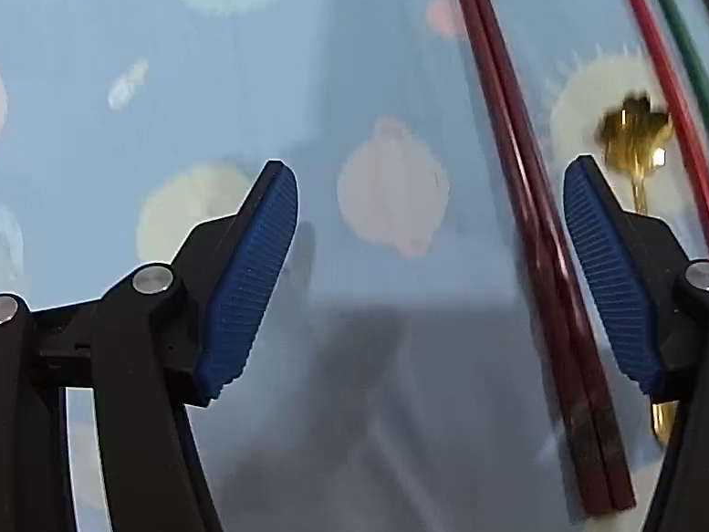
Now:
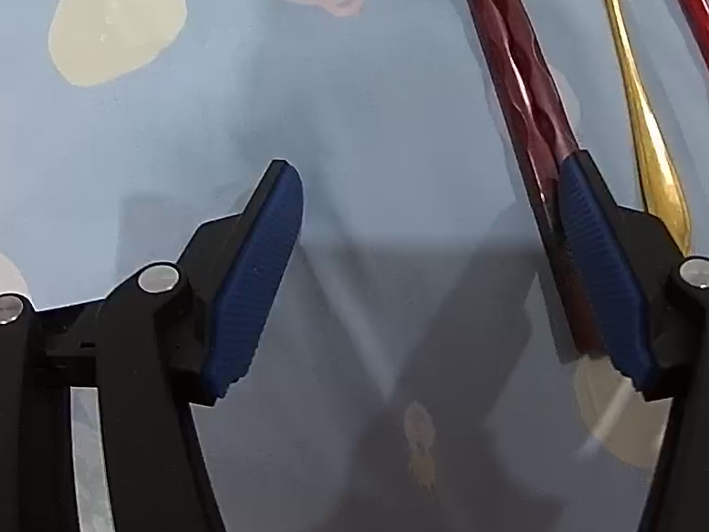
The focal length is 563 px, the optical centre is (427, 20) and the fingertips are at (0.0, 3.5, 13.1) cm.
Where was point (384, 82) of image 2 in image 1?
[446, 313]
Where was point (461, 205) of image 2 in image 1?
[502, 408]
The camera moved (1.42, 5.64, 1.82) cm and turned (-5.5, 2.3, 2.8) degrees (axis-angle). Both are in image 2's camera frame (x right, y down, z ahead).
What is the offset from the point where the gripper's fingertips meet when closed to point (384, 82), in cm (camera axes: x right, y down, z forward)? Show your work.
Match in image 1: (446, 313)
Lens distortion: too large to triangulate
Depth ≈ 14.0 cm
Right of the camera = (x − centre x) × depth / focal length = (384 − 427) × 14.0 / 563 = -1.1 cm
Down from the camera = (y − centre y) × depth / focal length = (82 − 20) × 14.0 / 563 = 1.5 cm
Offset = (right, down, depth) − fingertips = (-1.1, 1.5, 14.0) − (0.0, 3.5, 13.1) = (-1.1, -2.0, 0.9) cm
Between the fingers? maybe
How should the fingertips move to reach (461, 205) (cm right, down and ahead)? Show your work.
Match in image 1: (502, 408)
Lens distortion: too large to triangulate
Depth ≈ 12.6 cm
Right of the camera ≈ 0.8 cm
Down from the camera ≈ 4.3 cm
Offset = (right, down, depth) − fingertips = (0.8, 4.3, 12.6) − (0.0, 3.5, 13.1) = (0.8, 0.8, -0.5) cm
Between the fingers? yes
